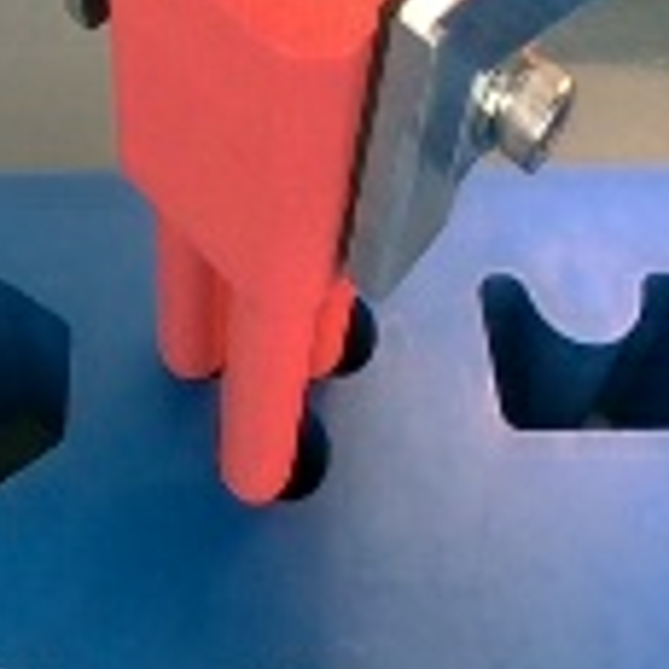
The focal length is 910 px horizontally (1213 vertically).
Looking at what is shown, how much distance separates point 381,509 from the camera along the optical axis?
19.3 centimetres

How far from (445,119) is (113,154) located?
19.1 cm

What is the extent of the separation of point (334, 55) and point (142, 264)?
0.362ft

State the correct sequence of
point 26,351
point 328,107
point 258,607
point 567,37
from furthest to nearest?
1. point 567,37
2. point 26,351
3. point 258,607
4. point 328,107

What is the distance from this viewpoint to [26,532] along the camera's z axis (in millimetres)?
180

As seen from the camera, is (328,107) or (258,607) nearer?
(328,107)

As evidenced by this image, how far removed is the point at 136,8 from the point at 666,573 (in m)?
0.14

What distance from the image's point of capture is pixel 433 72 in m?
0.11

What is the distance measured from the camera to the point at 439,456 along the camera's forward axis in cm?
20.0

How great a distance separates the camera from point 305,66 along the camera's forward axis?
4.38 inches

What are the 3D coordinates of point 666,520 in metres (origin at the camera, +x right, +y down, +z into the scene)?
(0.067, 0.028, 0.201)

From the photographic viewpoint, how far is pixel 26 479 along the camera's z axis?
0.605 feet

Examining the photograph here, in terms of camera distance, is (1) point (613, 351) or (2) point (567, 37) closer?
(1) point (613, 351)

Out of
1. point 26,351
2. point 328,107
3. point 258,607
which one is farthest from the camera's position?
point 26,351

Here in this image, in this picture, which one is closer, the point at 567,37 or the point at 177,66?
the point at 177,66

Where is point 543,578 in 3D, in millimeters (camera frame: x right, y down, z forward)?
(41, 36, 191)

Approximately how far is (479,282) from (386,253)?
0.09 metres

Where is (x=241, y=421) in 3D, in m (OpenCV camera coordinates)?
(-0.018, 0.012, 0.170)

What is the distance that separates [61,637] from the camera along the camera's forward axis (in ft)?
0.56

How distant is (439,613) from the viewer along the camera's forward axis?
0.608 feet

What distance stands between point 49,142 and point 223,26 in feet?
0.62

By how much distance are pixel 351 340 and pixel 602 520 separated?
0.06m

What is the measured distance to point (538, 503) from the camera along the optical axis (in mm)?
198
